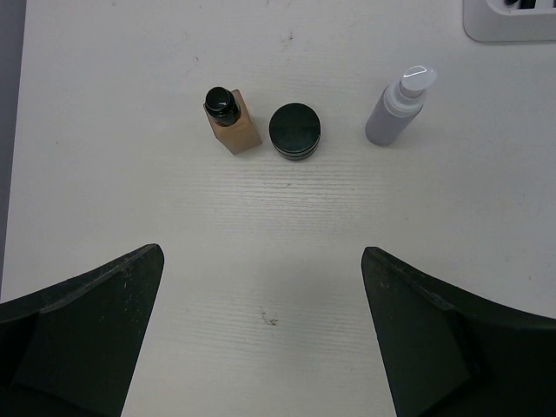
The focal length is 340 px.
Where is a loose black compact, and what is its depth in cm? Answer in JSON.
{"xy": [294, 130], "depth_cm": 29.0}
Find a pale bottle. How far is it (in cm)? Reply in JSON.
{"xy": [395, 113], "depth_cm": 24.1}
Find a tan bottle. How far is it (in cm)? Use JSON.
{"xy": [234, 126], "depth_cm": 26.2}
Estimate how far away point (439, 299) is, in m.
0.09
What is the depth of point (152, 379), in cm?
32.6
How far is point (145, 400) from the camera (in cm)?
32.6
